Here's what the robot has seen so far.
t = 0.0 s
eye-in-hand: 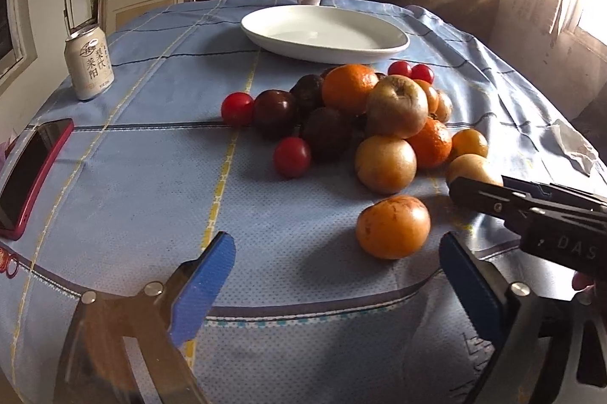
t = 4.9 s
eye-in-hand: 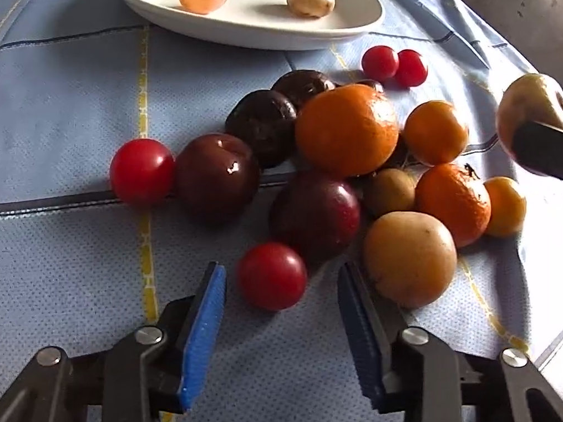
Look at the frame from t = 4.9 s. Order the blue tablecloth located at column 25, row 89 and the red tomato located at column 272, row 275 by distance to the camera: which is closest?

the red tomato

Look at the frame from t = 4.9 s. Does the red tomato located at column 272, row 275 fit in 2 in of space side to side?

yes

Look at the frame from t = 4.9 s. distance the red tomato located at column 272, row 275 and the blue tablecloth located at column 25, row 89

approximately 8.1 in

